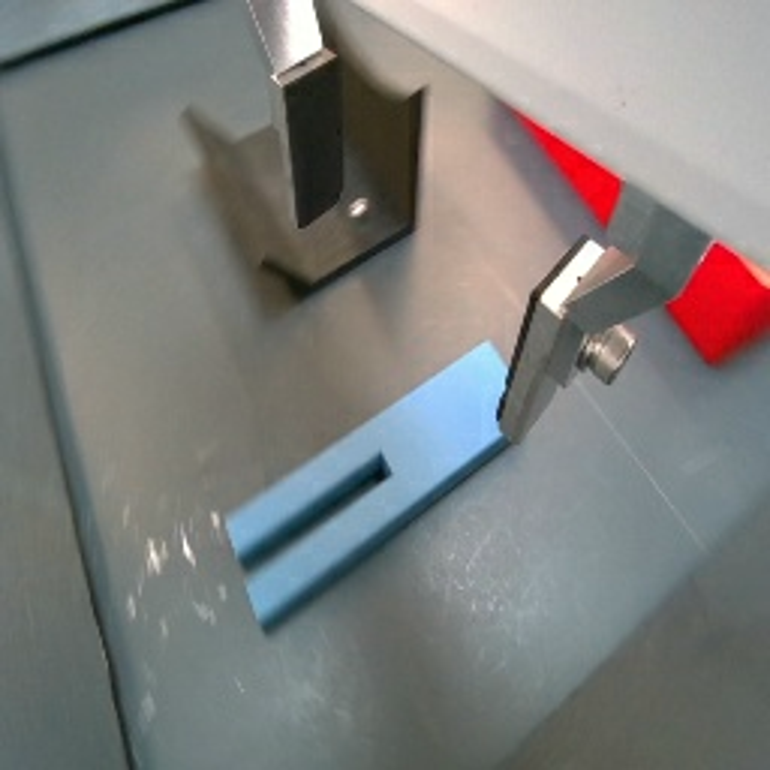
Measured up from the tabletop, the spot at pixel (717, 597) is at 0.019 m.
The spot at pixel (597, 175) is 0.019 m above the tabletop.
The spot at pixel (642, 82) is 0.184 m above the tabletop.
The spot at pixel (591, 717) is 0.017 m above the tabletop.
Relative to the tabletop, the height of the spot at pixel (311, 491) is 0.015 m.
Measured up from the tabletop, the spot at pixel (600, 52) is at 0.185 m.
